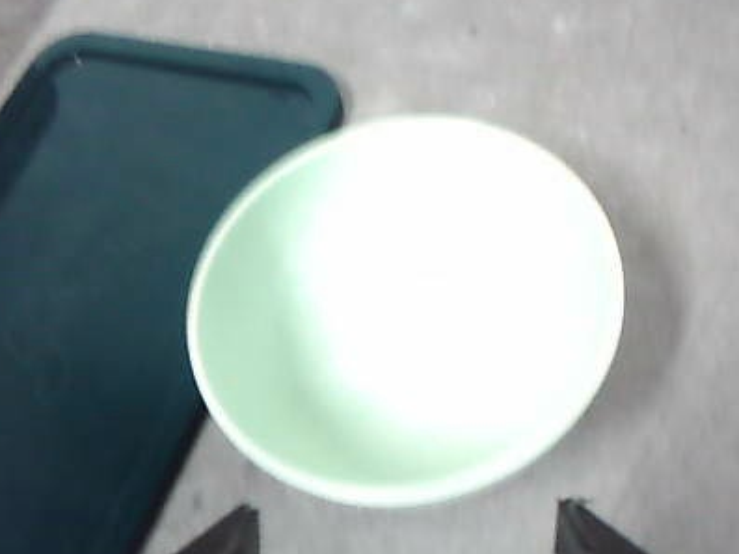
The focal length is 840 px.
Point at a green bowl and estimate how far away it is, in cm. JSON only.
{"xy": [406, 294], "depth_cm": 32.7}
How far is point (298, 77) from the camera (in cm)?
37.4
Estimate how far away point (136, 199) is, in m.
0.362
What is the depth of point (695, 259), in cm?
31.1
